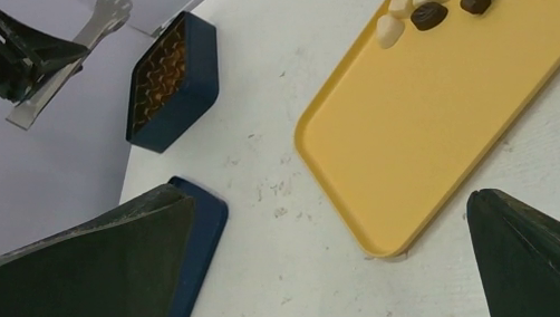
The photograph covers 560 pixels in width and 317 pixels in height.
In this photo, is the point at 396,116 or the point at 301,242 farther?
the point at 301,242

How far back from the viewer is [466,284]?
35.6 centimetres

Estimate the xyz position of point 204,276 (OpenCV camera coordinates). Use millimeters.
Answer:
(-93, 149, 637)

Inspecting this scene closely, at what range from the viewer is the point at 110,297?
4.17 inches

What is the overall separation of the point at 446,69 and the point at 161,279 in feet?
1.196

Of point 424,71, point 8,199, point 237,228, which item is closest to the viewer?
point 424,71

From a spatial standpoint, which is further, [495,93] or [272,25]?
[272,25]

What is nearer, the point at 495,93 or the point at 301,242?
the point at 495,93

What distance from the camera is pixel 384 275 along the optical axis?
1.374ft

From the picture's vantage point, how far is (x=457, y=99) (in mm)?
409

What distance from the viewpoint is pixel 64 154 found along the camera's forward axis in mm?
944

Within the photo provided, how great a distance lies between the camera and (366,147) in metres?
0.479

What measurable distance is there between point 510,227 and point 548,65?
0.974 feet

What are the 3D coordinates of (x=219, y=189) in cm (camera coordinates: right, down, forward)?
(-8.0, 4.1, 67.9)

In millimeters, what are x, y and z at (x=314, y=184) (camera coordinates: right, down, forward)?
(38, 28, 529)

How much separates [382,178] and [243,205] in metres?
0.222

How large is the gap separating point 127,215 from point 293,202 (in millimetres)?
431

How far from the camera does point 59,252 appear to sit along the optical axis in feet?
0.311

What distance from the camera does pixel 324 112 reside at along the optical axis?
21.63 inches

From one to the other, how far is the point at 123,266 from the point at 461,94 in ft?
1.189

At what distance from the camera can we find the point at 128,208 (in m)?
0.124

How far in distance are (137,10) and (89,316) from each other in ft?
3.452

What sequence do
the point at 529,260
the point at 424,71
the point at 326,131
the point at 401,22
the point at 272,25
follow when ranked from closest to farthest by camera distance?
the point at 529,260 → the point at 424,71 → the point at 401,22 → the point at 326,131 → the point at 272,25
